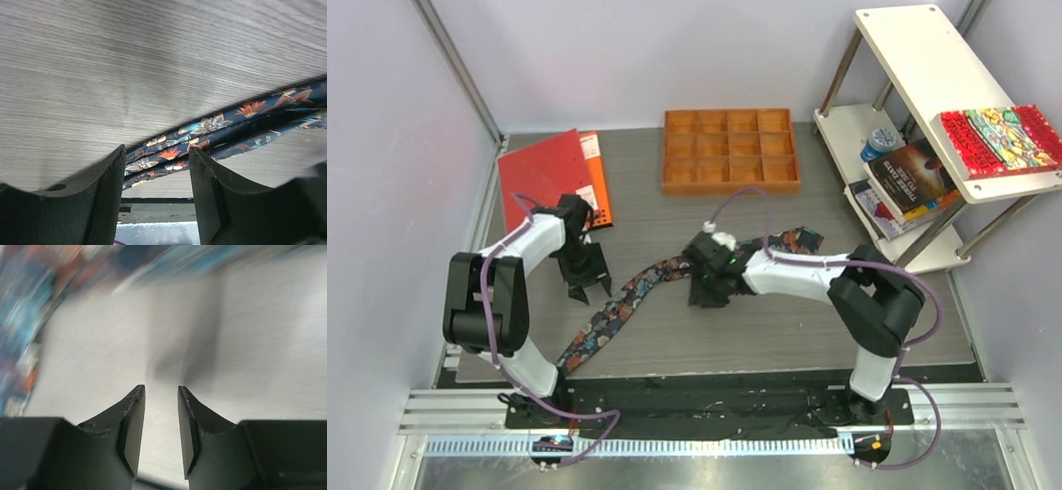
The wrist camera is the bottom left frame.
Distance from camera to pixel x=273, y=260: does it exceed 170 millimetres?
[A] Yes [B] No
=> B
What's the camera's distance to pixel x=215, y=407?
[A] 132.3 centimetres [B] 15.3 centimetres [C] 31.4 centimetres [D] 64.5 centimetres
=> B
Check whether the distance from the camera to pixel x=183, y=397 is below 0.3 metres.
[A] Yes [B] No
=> A
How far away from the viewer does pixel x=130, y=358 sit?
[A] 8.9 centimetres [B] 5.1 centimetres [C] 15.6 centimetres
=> C
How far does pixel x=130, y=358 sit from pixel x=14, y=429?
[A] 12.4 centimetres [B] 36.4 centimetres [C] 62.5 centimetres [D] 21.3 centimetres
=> A
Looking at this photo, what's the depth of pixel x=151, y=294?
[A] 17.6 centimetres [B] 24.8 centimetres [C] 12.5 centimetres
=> C
